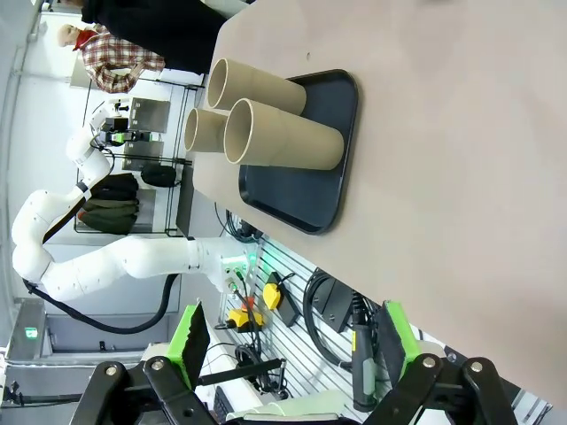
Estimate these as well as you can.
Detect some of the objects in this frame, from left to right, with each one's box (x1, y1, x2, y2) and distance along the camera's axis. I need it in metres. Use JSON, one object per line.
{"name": "green exit sign", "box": [25, 328, 38, 339], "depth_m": 3.055}
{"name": "dark jacket", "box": [80, 212, 136, 235], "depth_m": 3.725}
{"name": "plaid shirt", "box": [81, 26, 165, 93], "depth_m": 1.697}
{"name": "dark jacket", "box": [82, 0, 226, 73], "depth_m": 1.512}
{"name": "dark jacket", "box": [82, 198, 139, 211], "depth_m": 3.479}
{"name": "dark jacket", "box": [83, 205, 138, 219], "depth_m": 3.685}
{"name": "dark jacket", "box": [91, 173, 139, 201], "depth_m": 3.660}
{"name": "beige cup", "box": [184, 108, 228, 153], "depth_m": 0.558}
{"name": "beige cup", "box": [207, 58, 307, 115], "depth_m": 0.447}
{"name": "beige cup", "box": [224, 98, 344, 170], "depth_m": 0.368}
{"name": "yellow plug", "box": [227, 309, 264, 329], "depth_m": 0.908}
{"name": "black tray", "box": [238, 70, 358, 235], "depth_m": 0.531}
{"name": "yellow plug", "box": [263, 283, 281, 310], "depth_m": 0.830}

